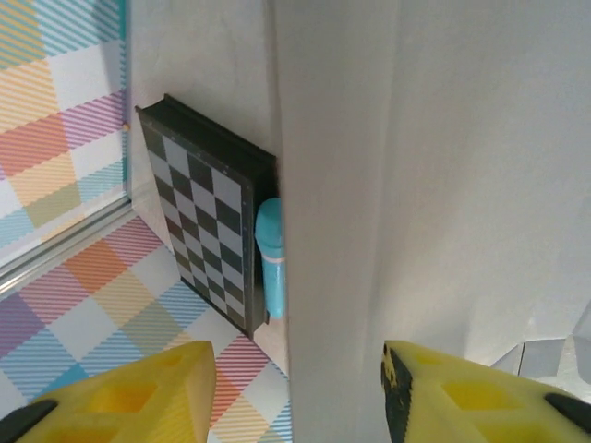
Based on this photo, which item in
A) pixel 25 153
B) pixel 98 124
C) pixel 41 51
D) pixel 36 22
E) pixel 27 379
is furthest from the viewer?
pixel 27 379

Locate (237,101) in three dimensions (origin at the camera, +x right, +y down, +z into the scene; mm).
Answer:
(-52, -118, 353)

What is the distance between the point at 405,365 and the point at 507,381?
19mm

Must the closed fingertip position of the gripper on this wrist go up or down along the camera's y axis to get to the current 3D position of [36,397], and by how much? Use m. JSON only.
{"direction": "down", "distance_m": 0.265}

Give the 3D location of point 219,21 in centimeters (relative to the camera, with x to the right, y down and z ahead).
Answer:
(-6.2, -17.3, 31.0)

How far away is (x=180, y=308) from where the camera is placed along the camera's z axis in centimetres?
76.6

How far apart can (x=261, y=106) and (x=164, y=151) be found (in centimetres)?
14.9

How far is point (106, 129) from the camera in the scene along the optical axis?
565 millimetres

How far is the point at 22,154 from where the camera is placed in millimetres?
480

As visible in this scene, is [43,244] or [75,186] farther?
[43,244]

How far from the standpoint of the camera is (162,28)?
0.364m

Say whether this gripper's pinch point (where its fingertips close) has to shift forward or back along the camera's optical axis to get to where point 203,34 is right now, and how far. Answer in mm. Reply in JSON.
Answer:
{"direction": "forward", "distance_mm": 238}

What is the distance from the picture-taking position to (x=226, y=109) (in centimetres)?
37.0

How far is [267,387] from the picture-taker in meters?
0.763

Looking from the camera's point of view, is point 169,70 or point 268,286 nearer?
point 169,70

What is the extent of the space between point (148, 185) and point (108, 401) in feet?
1.981

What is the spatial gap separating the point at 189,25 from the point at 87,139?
1.021 feet

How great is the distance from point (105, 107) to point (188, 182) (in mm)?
216

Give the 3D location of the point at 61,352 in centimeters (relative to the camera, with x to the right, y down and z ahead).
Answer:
(-42.0, 23.7, 65.7)

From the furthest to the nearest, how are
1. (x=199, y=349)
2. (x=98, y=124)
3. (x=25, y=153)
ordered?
1. (x=98, y=124)
2. (x=25, y=153)
3. (x=199, y=349)

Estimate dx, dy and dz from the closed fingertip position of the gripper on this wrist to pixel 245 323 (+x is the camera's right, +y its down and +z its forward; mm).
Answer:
(-75, 125, 483)

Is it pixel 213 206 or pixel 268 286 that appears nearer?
pixel 213 206

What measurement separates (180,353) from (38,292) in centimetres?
76.0

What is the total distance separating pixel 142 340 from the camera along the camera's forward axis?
28.12 inches

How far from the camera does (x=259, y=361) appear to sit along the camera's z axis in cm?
77.9

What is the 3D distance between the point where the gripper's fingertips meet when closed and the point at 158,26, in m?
0.386

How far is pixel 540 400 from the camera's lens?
0.062 metres
